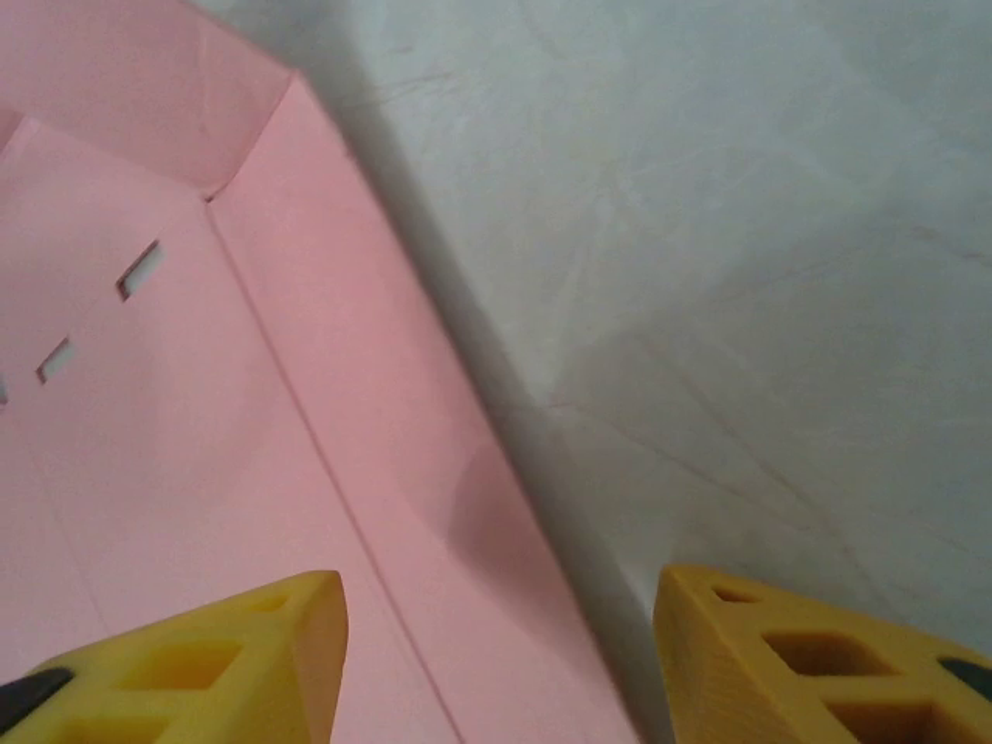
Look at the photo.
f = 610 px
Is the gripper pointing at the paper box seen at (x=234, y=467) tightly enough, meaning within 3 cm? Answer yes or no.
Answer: no
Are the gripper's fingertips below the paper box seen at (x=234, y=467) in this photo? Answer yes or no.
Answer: yes
